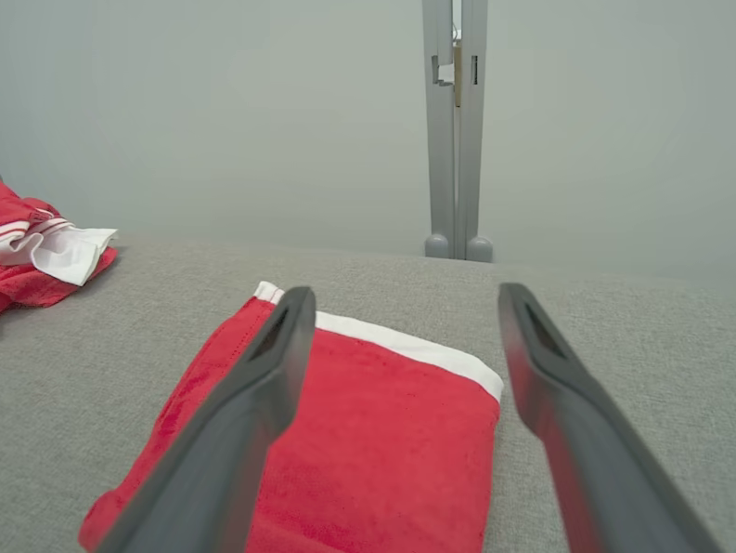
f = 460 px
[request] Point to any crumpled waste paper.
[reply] Not in view.
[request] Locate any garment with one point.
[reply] (390,452)
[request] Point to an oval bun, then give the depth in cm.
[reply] No oval bun in this image.
